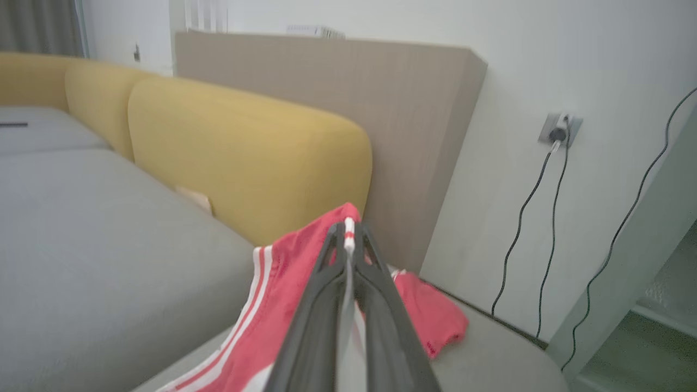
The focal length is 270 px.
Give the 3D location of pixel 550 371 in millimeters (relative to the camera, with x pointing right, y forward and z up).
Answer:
(364, 456, -296)

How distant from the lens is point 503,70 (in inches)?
31.61

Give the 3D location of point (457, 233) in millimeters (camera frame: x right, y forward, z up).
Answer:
(417, 1005, -99)

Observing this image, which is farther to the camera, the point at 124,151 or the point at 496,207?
the point at 124,151

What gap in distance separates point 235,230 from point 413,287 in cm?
56.3

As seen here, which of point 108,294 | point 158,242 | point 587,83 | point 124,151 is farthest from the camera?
point 124,151

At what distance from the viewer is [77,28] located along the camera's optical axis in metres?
2.324

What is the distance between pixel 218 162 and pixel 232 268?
0.349 m

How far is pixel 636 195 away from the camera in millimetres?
684

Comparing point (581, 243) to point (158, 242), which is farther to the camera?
point (581, 243)

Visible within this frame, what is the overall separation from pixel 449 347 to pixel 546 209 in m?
0.623

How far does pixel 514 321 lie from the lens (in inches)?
37.73

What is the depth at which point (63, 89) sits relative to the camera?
175.4 centimetres

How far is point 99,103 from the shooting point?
4.346 feet

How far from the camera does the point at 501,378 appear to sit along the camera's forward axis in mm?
419

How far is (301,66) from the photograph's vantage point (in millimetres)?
919

